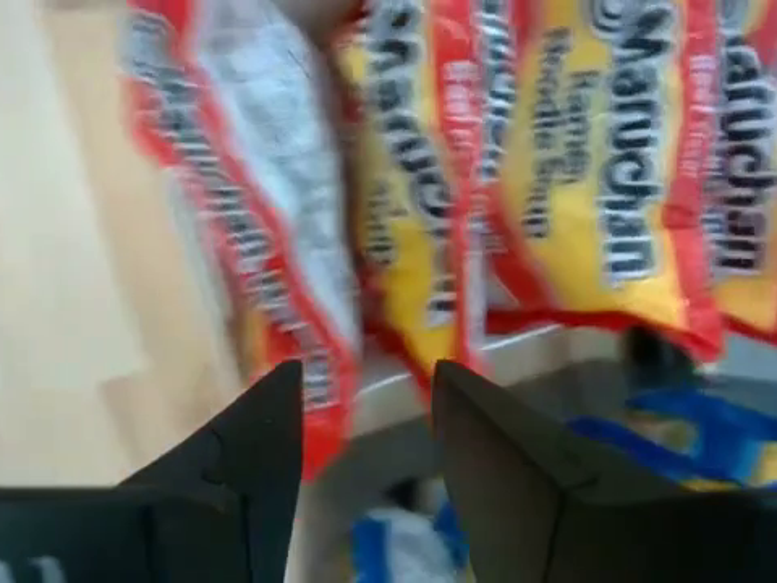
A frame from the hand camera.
The packet at column 611, row 135 sits on which side of the fingers, left or right?
Right, judging by the image.
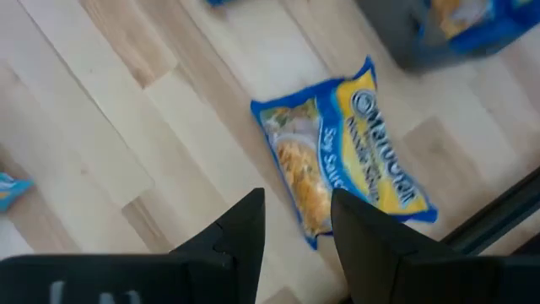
The blue packet at column 13, row 187 sits on which side of the fingers, left or right?
Left, judging by the image.
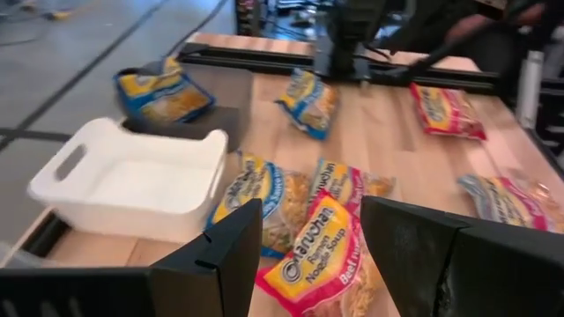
The white plastic bin at column 136, row 190 sits on which side of the fingers, left or right?
Left, judging by the image.
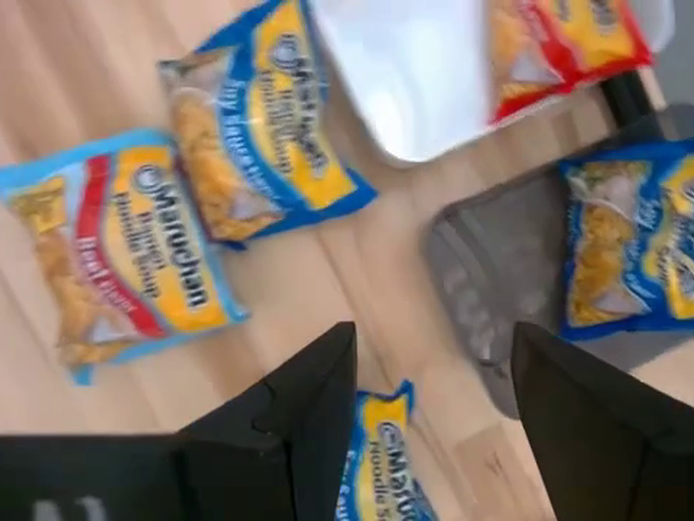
The blue-and-yellow plastic soy-sauce ramen packet at column 272, row 181 sits on which side of the fingers, left or right?
Left, judging by the image.
